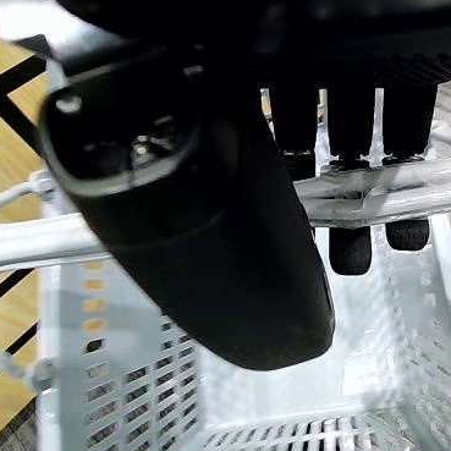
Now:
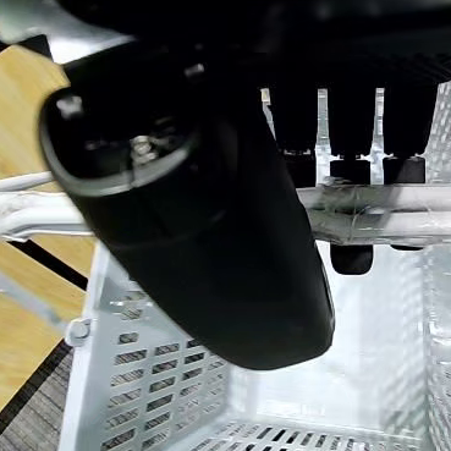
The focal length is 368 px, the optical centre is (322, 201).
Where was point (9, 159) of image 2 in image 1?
hidden
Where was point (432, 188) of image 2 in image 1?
moved
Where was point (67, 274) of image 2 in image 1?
hidden
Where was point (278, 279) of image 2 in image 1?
on the gripper
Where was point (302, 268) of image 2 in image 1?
on the gripper
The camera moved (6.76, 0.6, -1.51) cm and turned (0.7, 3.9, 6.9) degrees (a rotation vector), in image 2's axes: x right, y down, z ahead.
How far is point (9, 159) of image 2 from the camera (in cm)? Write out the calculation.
In image 1: hidden, so can't triangulate
Depth ≈ 40.4 cm
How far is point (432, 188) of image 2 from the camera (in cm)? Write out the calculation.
In image 1: it moved, so can't triangulate
Depth ≈ 10.8 cm
